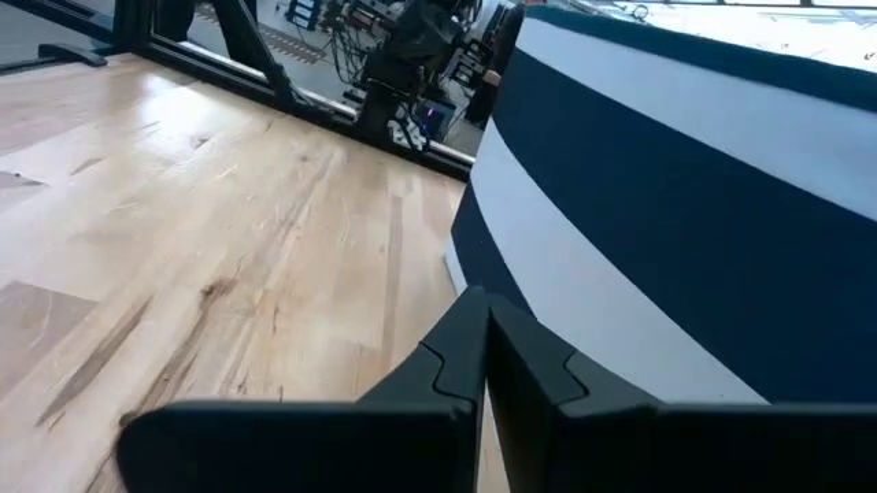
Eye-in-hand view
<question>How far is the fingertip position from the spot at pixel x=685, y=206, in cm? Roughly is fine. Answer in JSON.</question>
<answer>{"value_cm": 13}</answer>
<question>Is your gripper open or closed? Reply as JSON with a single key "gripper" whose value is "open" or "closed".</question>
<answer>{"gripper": "closed"}</answer>
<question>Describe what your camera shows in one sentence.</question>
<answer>Black gripper fingers point over a light wooden tabletop, with a navy and white striped item on the right and a black frame with equipment and cables in the background.</answer>
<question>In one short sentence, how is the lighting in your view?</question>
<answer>The scene is brightly lit, with a shiny glare on the wooden surface and a washed-out area at the top right.</answer>
